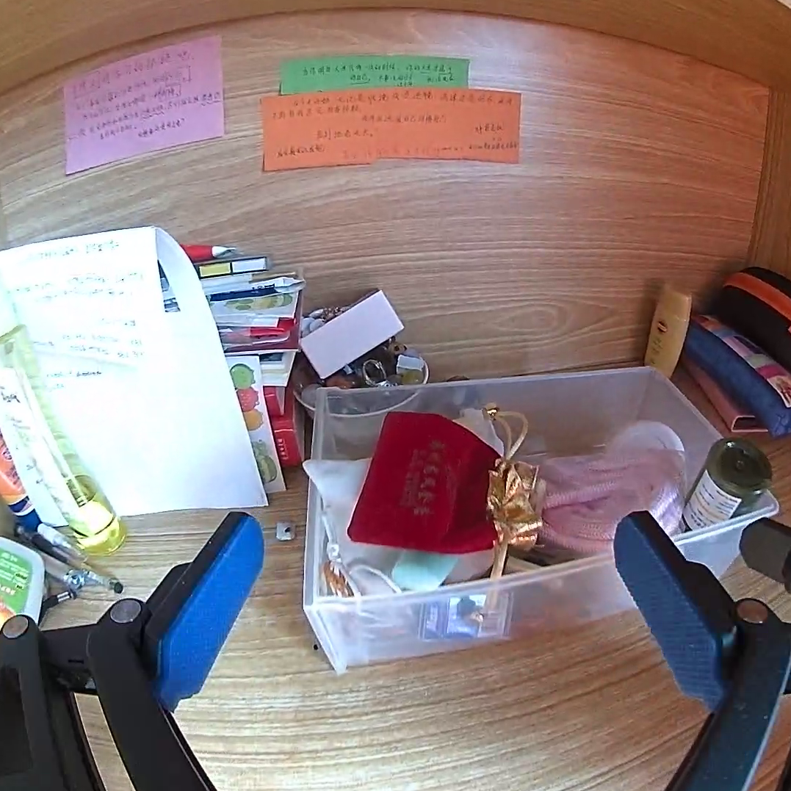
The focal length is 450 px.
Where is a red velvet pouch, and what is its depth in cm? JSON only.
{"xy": [424, 491], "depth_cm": 19.9}
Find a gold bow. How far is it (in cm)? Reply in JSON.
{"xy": [514, 488], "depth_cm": 21.5}
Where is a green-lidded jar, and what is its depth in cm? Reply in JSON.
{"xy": [734, 474], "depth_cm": 19.8}
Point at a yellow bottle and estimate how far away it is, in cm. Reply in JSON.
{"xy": [94, 524], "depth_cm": 23.5}
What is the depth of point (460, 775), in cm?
15.6
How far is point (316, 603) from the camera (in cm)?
16.2
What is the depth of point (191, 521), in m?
0.285
